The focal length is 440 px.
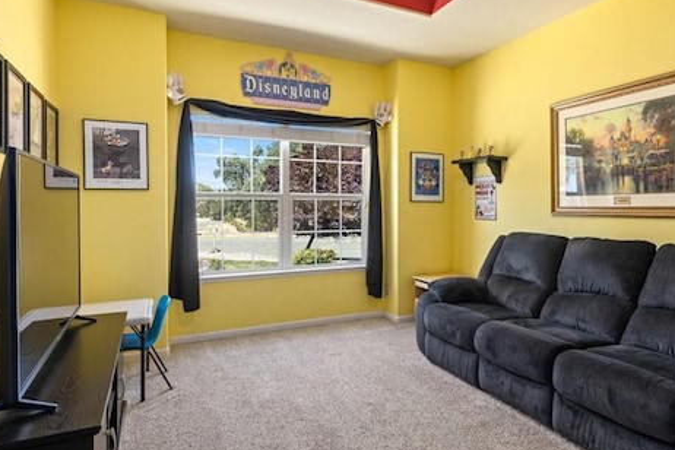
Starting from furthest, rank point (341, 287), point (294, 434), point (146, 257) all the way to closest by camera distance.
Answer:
point (341, 287)
point (146, 257)
point (294, 434)

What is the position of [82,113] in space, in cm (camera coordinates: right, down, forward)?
(-193, -86, 351)

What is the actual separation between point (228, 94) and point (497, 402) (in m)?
3.48

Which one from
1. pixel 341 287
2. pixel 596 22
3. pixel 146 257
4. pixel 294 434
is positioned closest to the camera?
pixel 294 434

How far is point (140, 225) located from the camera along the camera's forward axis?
369 cm

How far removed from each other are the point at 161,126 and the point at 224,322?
188 cm

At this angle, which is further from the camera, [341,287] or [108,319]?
[341,287]

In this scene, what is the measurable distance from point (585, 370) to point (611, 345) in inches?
20.5

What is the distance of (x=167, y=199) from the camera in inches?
155

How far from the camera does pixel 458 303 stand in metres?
3.46

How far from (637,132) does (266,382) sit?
3.16 m

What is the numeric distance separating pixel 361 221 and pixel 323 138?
102 centimetres

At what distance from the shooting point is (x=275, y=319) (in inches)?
178

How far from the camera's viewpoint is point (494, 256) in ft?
12.4

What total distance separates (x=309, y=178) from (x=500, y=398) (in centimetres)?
282

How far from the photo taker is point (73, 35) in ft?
11.3

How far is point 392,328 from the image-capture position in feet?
14.8

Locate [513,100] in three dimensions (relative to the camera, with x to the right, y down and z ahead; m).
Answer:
(1.68, -1.19, 3.99)

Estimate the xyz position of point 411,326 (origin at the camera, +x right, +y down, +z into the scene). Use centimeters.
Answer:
(78, 105, 455)

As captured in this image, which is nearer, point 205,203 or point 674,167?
point 674,167

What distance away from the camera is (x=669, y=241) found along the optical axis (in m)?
2.72

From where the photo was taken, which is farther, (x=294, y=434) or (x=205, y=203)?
(x=205, y=203)

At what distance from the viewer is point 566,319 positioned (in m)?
2.87
